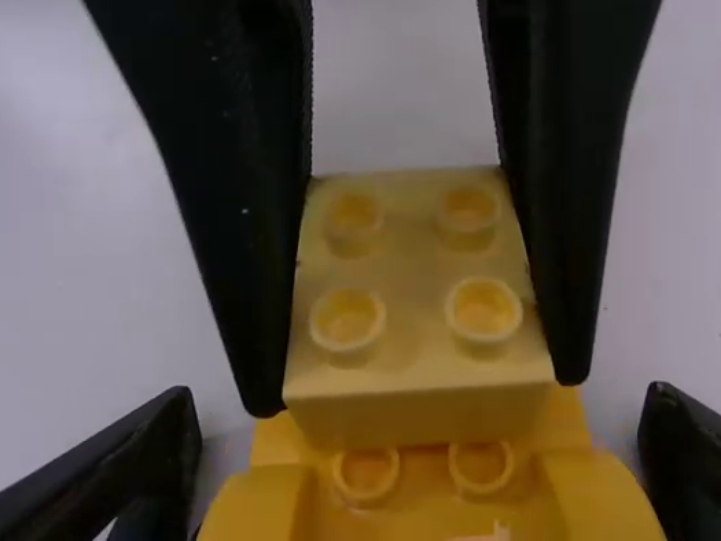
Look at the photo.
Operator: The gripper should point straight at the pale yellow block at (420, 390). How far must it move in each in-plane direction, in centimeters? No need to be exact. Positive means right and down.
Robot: (0, -2)
